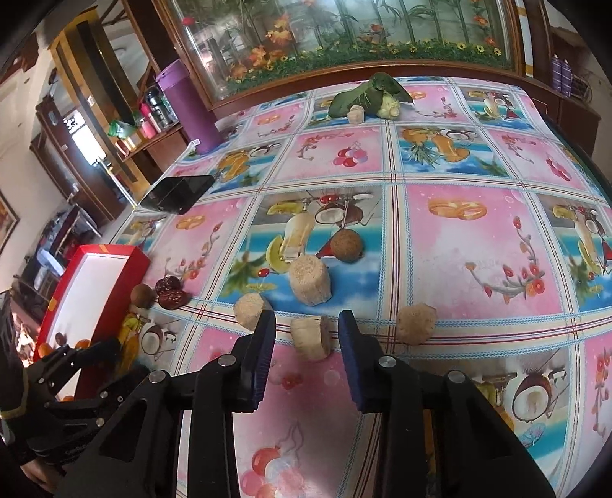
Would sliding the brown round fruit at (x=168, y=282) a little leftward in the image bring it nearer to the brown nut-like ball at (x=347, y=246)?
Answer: no
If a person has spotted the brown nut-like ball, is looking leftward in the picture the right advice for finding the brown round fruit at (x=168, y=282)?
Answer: yes
